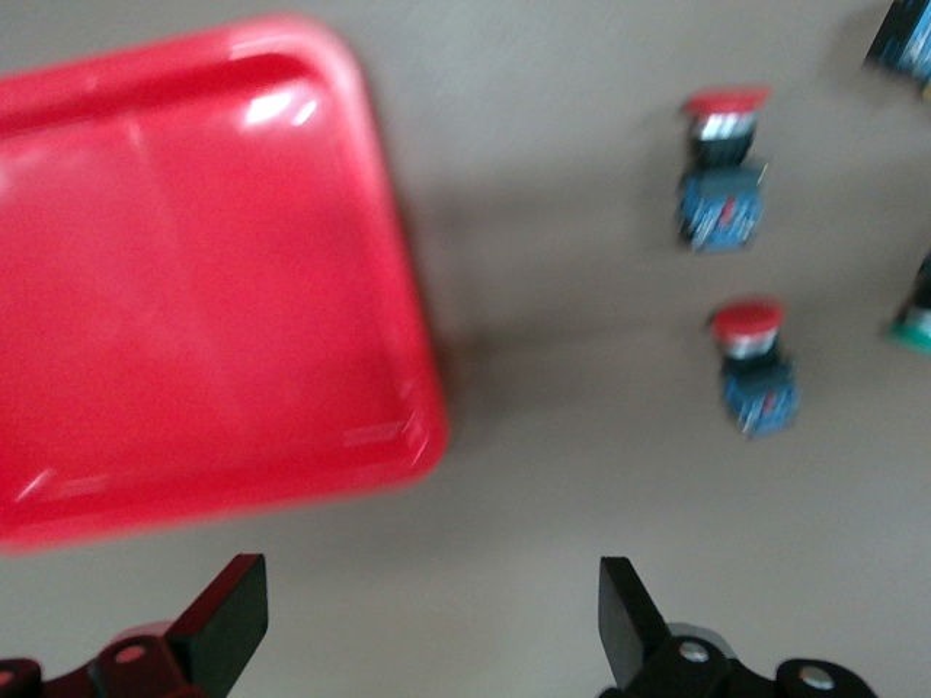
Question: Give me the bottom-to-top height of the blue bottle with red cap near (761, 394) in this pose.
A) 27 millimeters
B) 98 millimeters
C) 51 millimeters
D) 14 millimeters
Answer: A)

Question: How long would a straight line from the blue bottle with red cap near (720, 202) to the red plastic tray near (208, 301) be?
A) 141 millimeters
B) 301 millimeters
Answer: B)

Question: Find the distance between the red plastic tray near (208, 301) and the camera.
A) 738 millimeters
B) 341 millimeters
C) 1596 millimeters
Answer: B)

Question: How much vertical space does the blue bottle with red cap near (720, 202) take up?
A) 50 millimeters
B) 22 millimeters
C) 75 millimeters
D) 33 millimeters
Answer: B)

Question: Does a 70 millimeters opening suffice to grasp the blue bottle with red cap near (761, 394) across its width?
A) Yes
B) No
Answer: A)

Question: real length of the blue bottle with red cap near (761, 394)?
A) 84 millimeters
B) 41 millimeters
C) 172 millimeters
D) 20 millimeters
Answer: A)

